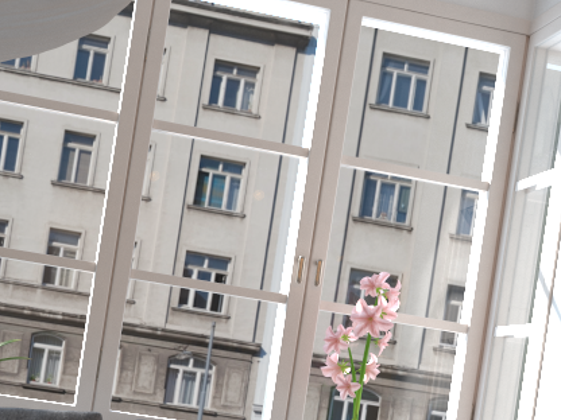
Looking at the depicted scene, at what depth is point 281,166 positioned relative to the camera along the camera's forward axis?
191 ft

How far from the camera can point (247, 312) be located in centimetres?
5724

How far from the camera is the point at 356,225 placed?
181 ft

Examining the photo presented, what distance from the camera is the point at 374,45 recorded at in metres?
56.3

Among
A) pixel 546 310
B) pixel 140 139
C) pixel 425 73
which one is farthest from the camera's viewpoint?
pixel 425 73

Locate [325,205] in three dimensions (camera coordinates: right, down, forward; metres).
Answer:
(0.16, -0.01, 4.33)

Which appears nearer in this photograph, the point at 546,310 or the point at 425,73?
the point at 546,310

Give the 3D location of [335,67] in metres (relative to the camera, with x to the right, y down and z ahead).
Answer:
(0.19, -0.50, 4.41)

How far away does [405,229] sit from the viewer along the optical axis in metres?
54.7

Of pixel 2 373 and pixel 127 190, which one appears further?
pixel 2 373

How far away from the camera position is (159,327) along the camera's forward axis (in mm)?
57426

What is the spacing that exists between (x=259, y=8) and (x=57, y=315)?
3256cm

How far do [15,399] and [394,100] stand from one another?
52.4 metres

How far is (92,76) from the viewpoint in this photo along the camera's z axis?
195ft

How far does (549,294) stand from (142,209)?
5510 centimetres

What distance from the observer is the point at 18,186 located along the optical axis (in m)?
58.8

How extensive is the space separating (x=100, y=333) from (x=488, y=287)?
143cm

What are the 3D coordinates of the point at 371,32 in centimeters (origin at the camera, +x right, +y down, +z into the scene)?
(409, -795, 5636)

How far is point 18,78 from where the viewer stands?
5953cm

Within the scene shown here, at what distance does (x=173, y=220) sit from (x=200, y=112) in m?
5.38

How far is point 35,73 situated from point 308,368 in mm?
57090

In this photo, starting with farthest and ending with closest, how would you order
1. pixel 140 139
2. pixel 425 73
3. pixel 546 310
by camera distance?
pixel 425 73
pixel 140 139
pixel 546 310
